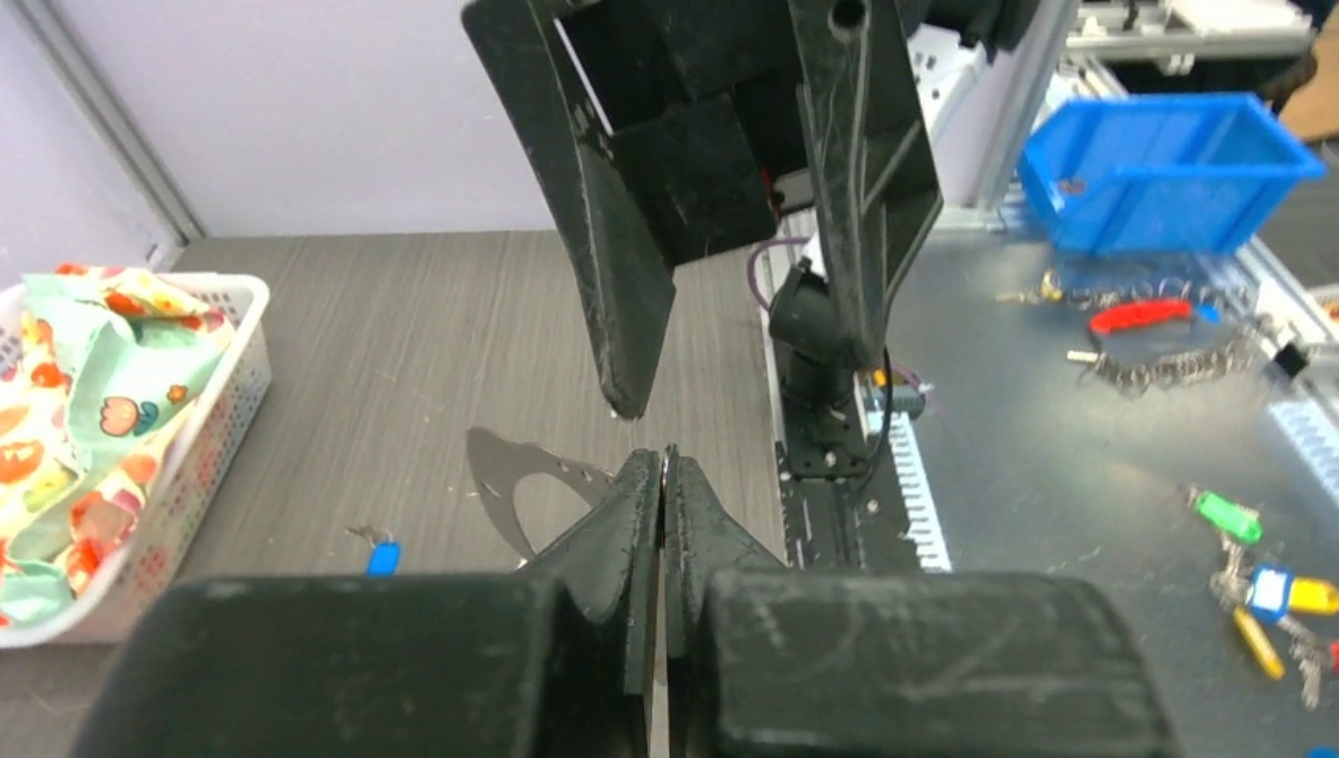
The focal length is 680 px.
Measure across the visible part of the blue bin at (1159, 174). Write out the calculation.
Actual size ≈ 18.2 cm
Edges: (1170, 97), (1172, 250)
Size in the image = sqrt((1172 - 1170)^2 + (250 - 97)^2) = 153 px
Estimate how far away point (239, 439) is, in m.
0.631
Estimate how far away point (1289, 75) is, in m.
1.163
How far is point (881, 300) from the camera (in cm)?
15.6
